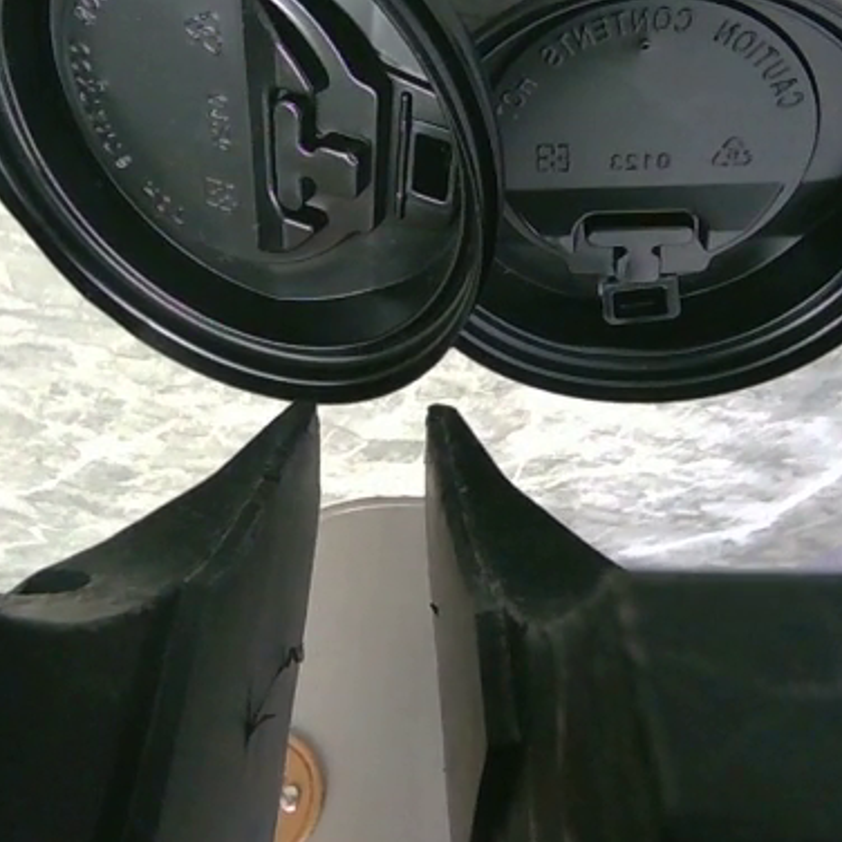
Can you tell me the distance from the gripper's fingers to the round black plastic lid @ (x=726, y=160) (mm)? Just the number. 77
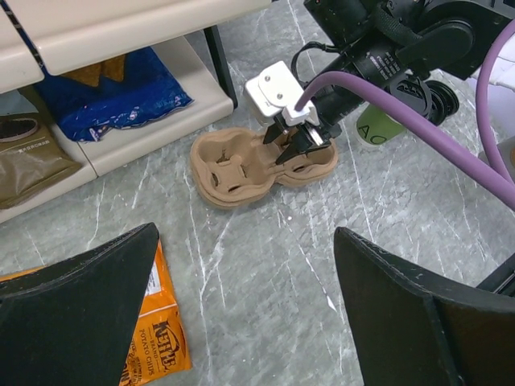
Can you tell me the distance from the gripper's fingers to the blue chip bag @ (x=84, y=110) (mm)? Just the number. 345
